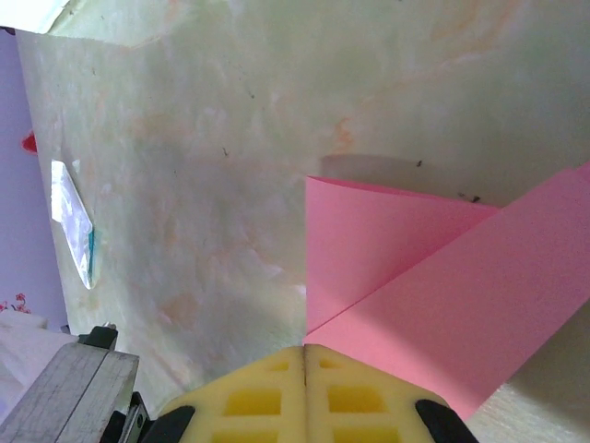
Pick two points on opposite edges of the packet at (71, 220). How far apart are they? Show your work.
Actual size: about 12.3 cm
Endpoints: (50, 174), (96, 274)
Size in the image = sqrt((96 - 50)^2 + (274 - 174)^2) = 110 px
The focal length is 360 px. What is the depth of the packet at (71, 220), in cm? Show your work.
Depth = focal length * actual size / size in the image = 360 * 12.3 / 110 = 40.3 cm
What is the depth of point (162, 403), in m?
0.288
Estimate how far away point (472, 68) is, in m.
0.081
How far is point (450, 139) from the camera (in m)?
0.087
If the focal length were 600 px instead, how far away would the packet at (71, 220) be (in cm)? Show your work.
Depth = focal length * actual size / size in the image = 600 * 12.3 / 110 = 67.1 cm
